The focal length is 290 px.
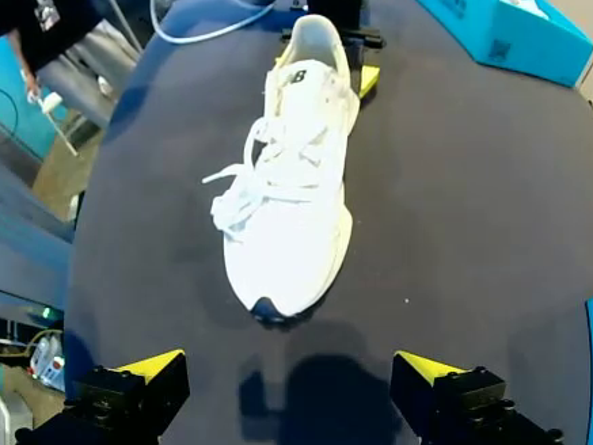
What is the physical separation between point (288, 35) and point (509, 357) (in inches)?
18.08

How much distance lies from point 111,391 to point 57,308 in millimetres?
754

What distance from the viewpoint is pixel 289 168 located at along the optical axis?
0.218m

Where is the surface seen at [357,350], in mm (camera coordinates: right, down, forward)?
(52, 107, 220)

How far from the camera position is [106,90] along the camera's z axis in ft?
3.377

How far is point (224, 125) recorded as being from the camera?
345mm

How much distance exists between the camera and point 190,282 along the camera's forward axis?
0.860 feet

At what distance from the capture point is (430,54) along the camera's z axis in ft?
1.245

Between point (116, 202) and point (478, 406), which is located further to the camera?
point (116, 202)

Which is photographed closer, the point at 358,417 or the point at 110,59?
the point at 358,417

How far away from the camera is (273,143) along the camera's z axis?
230mm

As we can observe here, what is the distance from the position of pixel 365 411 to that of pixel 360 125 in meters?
0.300

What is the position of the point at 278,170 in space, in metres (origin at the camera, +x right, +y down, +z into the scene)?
(-0.013, -0.040, 0.217)

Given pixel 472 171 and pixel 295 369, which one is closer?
pixel 295 369

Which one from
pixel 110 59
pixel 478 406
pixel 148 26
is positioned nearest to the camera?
pixel 478 406

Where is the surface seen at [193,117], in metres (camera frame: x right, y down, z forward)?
(-0.142, -0.150, 0.362)

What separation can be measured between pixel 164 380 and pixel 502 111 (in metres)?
0.478

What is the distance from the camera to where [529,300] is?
0.213 metres

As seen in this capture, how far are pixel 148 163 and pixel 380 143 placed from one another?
0.955 ft

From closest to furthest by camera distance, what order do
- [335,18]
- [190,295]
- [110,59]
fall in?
[190,295] < [335,18] < [110,59]

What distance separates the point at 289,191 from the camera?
0.691 ft

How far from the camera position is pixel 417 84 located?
1.136 feet

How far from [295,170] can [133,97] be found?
15.76 inches
